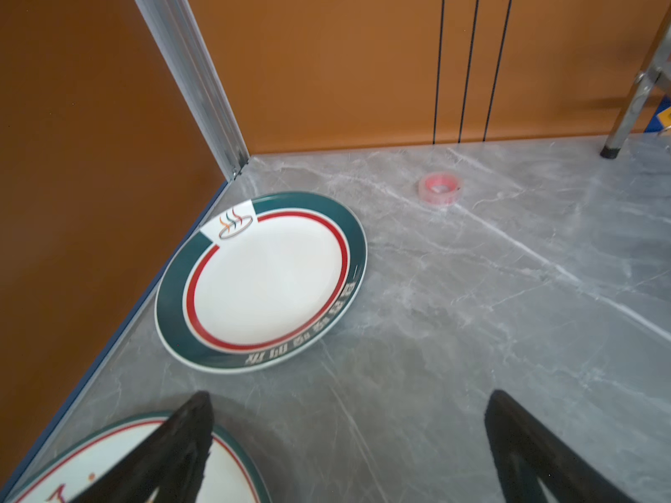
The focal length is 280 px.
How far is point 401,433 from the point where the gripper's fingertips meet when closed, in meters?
0.113

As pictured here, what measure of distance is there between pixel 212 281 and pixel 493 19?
16.54 inches

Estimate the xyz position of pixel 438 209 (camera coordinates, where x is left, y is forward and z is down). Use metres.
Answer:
(-0.115, 0.308, -0.044)

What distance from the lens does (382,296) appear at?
0.825 ft

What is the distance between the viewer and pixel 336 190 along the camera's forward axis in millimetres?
366

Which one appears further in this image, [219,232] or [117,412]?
[219,232]

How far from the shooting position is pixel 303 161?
1.409 ft

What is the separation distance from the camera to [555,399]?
17.5 cm

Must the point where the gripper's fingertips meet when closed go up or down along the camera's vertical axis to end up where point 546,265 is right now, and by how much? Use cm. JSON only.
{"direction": "up", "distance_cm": 3.8}

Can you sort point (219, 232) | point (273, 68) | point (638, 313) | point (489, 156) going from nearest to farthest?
point (638, 313), point (219, 232), point (489, 156), point (273, 68)

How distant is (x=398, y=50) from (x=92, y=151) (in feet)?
1.208

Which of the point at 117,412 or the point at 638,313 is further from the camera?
the point at 117,412

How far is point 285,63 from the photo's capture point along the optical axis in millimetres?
398

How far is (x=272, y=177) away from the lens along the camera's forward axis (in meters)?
0.414

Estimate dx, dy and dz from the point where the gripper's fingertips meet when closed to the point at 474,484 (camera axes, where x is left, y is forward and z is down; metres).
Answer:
(-0.075, 0.064, 0.075)

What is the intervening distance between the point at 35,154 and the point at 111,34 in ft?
0.507

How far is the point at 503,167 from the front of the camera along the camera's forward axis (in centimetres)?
33.5

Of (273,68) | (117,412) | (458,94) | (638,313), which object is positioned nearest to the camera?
(638,313)

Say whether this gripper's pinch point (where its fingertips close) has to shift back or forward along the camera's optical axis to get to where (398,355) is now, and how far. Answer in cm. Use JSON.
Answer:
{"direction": "forward", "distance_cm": 12.0}

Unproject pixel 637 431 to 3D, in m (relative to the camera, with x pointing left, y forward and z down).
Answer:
(-0.177, 0.157, 0.098)

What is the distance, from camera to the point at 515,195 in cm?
30.0

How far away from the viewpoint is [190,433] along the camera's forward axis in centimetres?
8.3

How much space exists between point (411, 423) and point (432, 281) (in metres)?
0.110

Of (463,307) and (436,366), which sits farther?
(463,307)

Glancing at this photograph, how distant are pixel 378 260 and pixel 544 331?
145 millimetres

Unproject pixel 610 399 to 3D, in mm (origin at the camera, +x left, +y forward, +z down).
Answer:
(-173, 169, 87)

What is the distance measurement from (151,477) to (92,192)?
33.8cm
